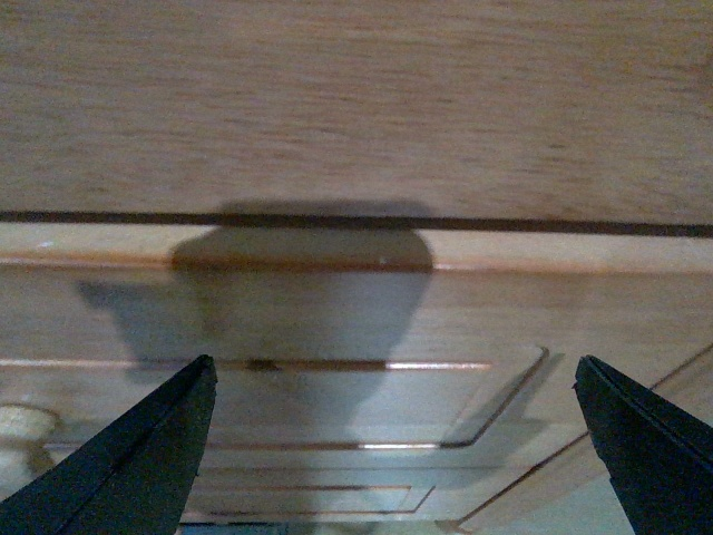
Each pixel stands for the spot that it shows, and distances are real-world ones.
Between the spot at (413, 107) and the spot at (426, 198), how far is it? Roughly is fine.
0.02 meters
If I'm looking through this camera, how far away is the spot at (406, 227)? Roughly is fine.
0.09 meters
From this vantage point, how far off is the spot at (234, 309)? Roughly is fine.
0.10 meters
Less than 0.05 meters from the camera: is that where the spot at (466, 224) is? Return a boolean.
false
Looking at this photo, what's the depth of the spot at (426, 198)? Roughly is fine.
0.09 meters
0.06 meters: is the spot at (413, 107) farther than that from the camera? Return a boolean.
true
